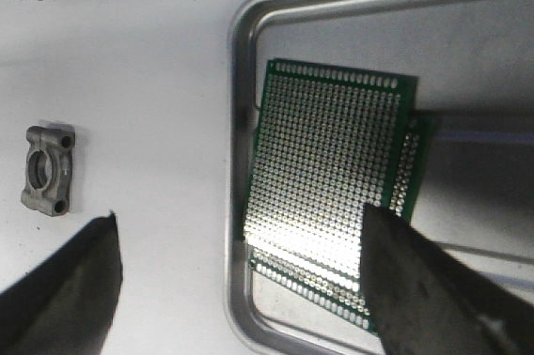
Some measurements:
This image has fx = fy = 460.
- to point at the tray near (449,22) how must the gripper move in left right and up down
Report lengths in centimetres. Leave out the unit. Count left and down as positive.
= -7.0, -4.7
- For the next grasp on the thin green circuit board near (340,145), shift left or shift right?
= right
